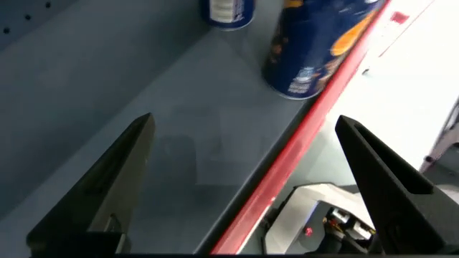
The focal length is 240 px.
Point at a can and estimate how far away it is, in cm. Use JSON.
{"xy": [226, 14], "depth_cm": 24.6}
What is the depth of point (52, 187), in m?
0.197
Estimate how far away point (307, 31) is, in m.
0.170
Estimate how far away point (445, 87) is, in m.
1.424
